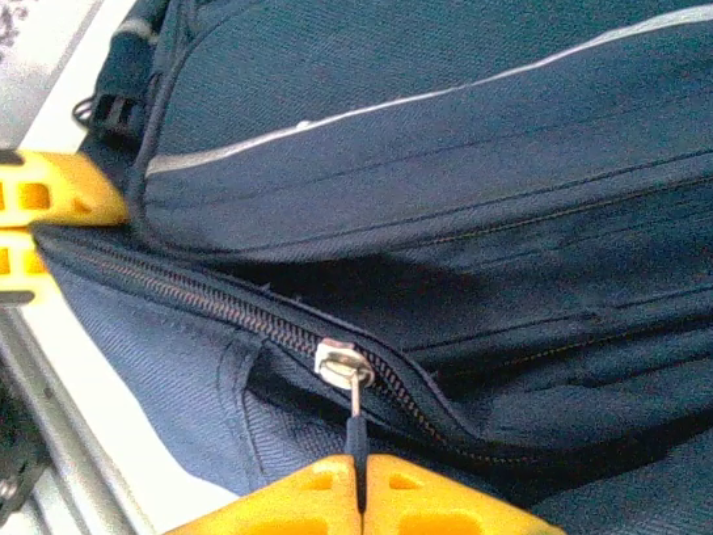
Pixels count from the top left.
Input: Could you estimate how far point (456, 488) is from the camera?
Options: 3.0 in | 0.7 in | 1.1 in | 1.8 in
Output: 3.0 in
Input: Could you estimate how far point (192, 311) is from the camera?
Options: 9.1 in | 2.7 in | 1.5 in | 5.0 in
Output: 5.0 in
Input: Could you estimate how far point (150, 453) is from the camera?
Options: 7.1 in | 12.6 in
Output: 12.6 in
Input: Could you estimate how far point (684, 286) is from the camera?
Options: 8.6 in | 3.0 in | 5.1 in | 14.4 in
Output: 5.1 in
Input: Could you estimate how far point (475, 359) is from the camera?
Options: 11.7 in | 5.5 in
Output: 5.5 in
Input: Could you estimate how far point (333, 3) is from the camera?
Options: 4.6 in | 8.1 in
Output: 8.1 in
